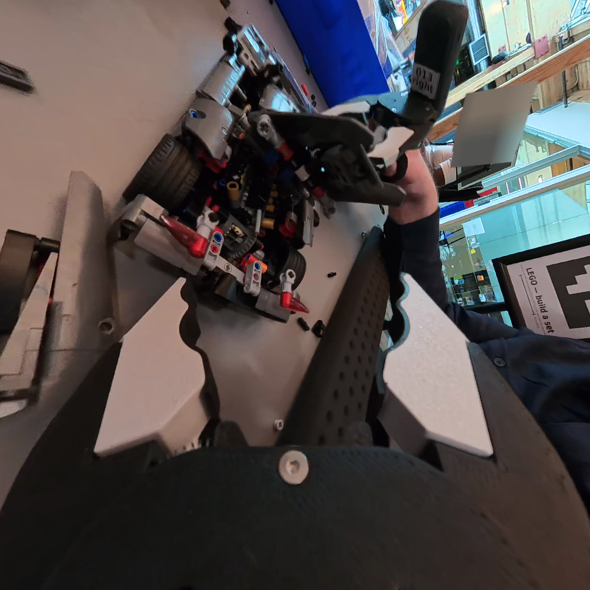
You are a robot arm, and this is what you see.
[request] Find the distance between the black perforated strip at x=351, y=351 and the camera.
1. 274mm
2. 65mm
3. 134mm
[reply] 1
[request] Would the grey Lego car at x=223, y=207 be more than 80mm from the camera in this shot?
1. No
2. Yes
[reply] 2
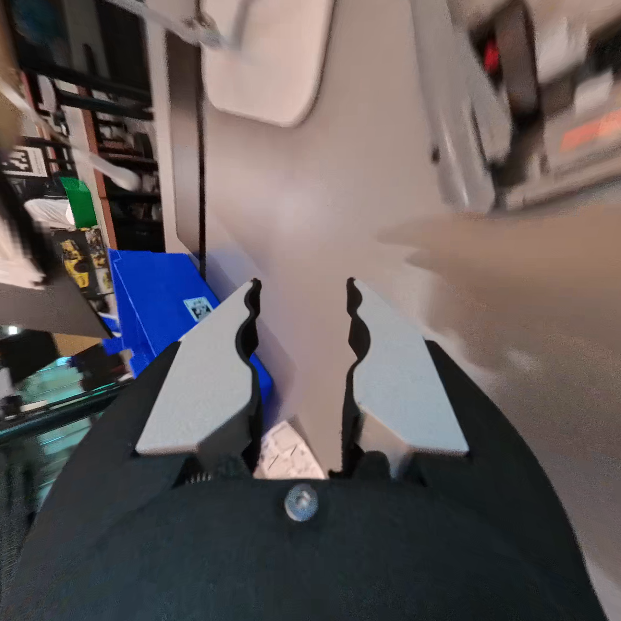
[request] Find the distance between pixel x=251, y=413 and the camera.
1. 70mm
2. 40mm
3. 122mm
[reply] 1
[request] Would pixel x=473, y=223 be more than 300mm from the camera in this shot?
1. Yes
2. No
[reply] 2
